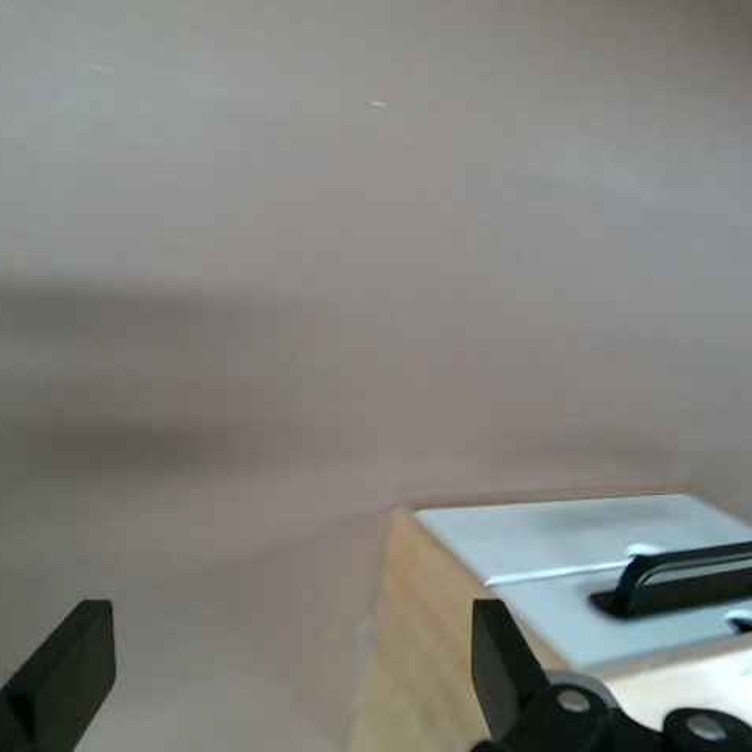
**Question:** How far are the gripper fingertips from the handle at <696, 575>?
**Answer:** 35.3 cm

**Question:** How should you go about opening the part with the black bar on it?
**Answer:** Grip the bar and pull gently outward

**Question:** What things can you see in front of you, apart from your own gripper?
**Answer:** A small cabinet, a black handle, a plain pale surface

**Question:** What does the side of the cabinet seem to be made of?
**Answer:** It seems to be made of light-coloured wood.

